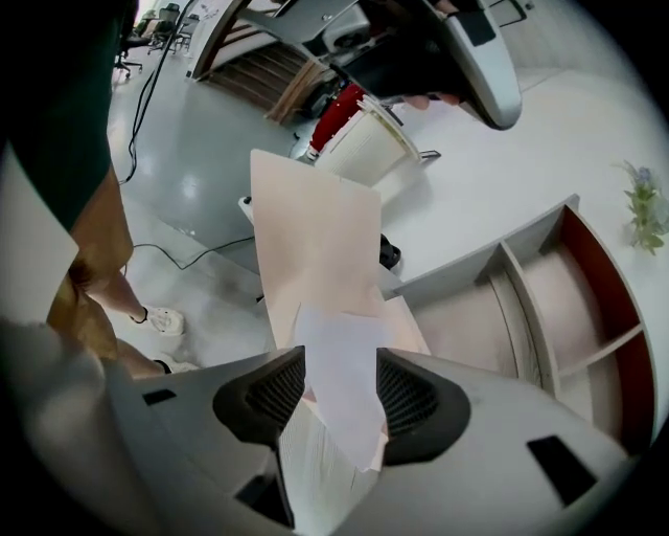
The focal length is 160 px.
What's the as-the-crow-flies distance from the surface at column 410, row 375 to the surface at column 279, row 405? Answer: About 7 cm.
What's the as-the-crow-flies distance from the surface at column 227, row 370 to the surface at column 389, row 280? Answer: About 39 cm.
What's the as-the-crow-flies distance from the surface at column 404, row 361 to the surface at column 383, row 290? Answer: About 32 cm.
